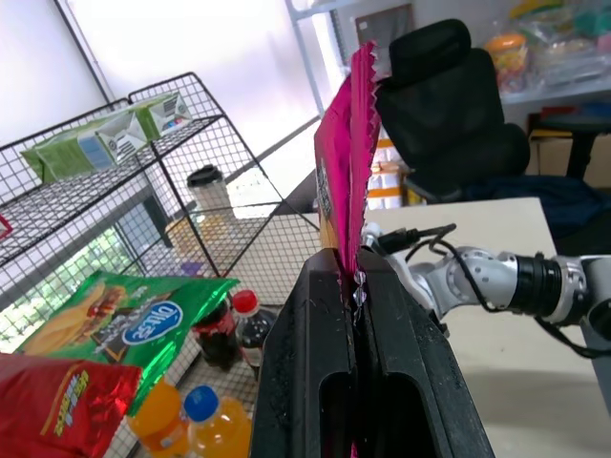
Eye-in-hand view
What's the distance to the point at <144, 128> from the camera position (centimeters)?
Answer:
I'd estimate 46.6cm.
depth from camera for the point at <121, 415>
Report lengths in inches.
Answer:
10.5in, roughly.
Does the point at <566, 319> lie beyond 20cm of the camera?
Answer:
yes
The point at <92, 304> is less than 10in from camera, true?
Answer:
no
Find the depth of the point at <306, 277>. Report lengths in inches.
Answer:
3.0in.
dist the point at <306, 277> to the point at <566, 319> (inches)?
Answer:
roughly 15.3in
